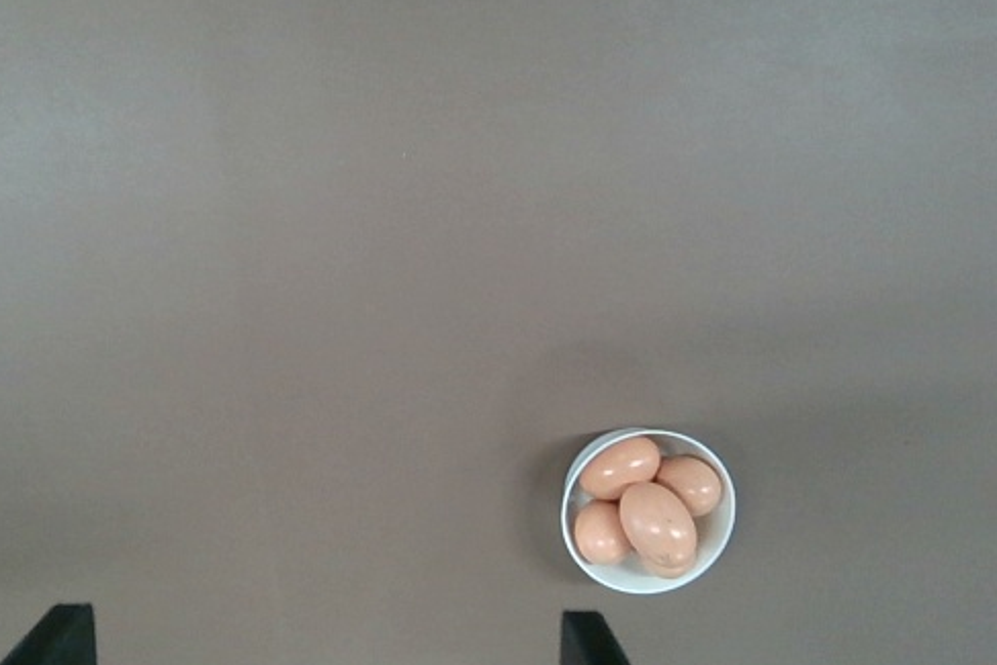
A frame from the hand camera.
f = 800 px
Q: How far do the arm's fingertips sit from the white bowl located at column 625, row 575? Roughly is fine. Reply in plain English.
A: I'd put it at 43cm.
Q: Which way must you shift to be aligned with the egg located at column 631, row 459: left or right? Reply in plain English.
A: From what I can see, right.
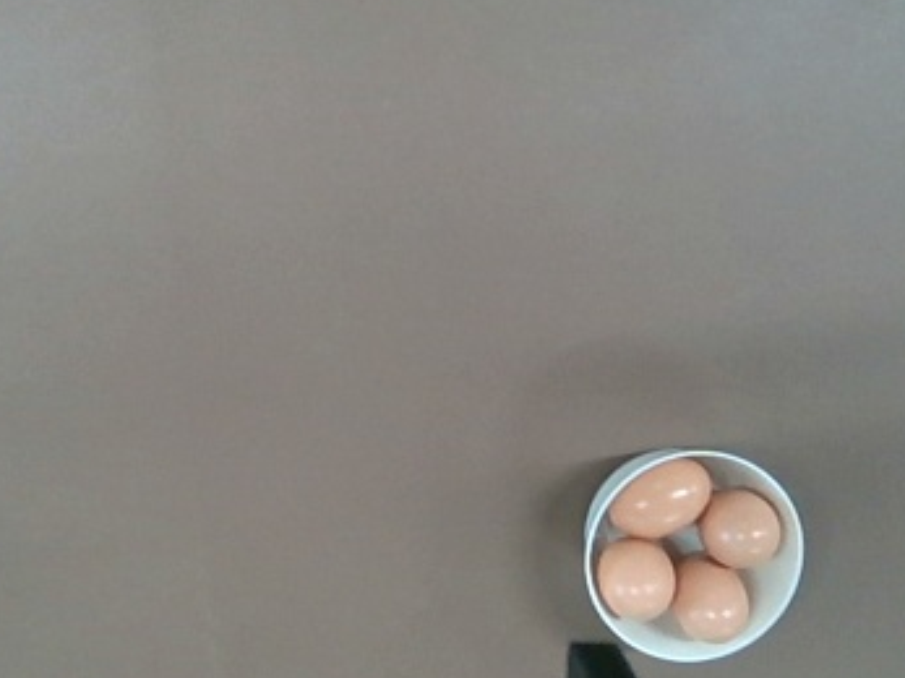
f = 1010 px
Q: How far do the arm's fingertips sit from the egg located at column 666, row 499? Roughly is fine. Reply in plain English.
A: I'd put it at 41cm.
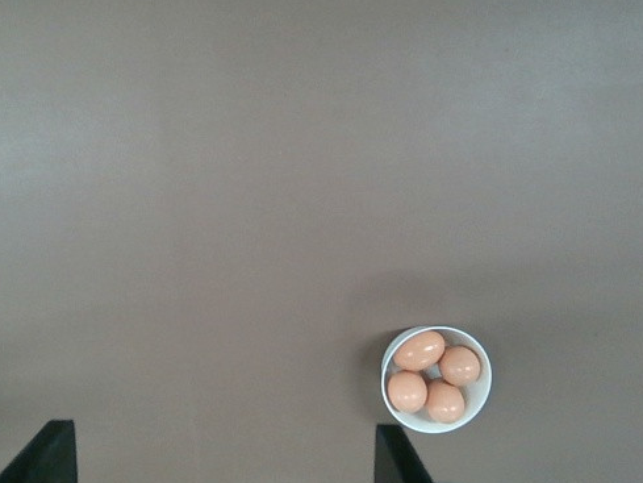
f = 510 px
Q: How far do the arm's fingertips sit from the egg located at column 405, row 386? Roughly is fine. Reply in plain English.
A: I'd put it at 41cm.
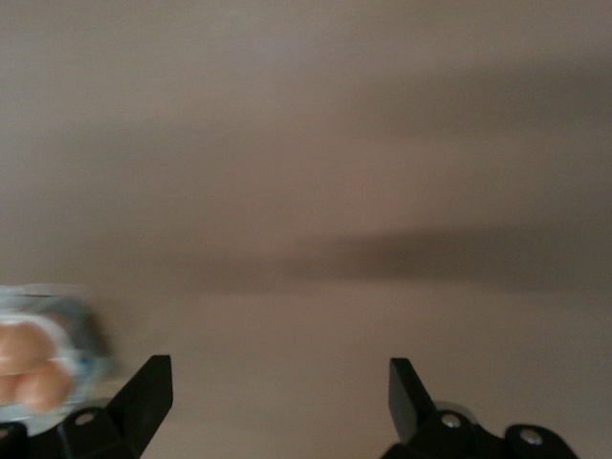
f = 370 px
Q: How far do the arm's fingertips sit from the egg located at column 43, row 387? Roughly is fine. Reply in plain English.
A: I'd put it at 26cm.
